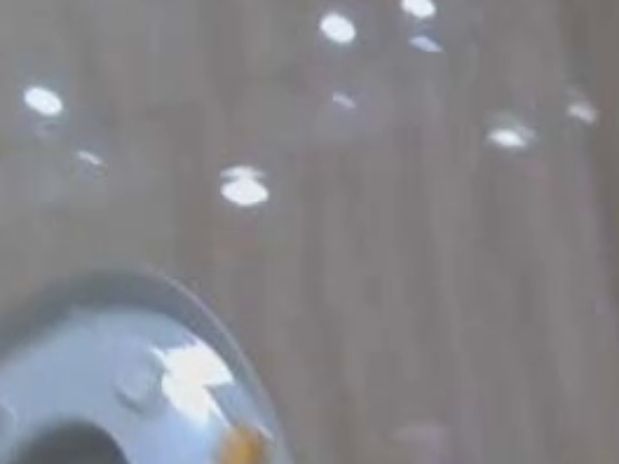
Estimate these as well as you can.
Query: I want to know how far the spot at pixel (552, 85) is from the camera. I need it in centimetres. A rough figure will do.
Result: 83 centimetres
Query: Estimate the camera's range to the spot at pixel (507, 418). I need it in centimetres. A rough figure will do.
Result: 77 centimetres
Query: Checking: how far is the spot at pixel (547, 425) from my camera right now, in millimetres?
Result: 762 millimetres
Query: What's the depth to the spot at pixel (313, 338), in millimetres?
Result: 819 millimetres
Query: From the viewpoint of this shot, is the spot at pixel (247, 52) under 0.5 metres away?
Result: No
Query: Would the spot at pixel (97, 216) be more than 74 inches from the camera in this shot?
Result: No
